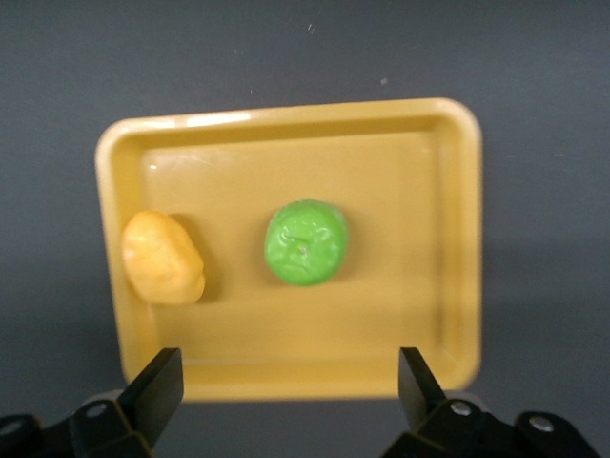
Trimming one side off the image so that the part of the tray located at (419, 190) is cut out, which side goes, the right or left?
Options: right | left

right

If the apple and the potato swapped places, which one would move leftward in the picture, the apple or the potato?
Options: the apple | the potato

the apple

If the potato were shoved straight toward the apple, which way would it slide in the camera's view, right or left?
Options: left | right

right

Would the NumPy slice img[:, img.shape[1] // 2:] include the part of the tray located at (419, 190)?
Options: yes | no

yes

